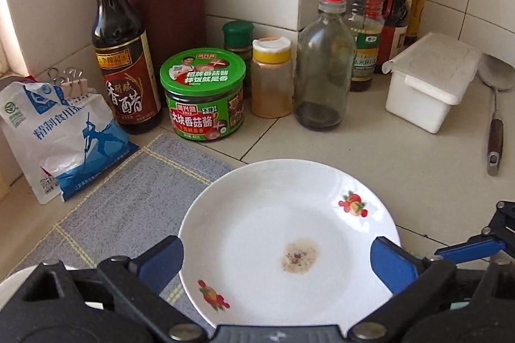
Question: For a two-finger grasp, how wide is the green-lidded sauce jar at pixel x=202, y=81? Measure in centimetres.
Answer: Just about 9.1 centimetres.

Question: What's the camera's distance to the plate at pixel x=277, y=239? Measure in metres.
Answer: 0.279 metres or so.

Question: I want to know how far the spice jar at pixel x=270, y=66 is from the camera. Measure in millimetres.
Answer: Approximately 364 millimetres.

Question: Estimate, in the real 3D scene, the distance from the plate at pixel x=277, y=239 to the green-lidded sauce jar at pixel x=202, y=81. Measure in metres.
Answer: It's about 0.187 metres.

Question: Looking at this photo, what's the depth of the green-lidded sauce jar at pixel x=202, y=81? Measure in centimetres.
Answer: About 33.2 centimetres.

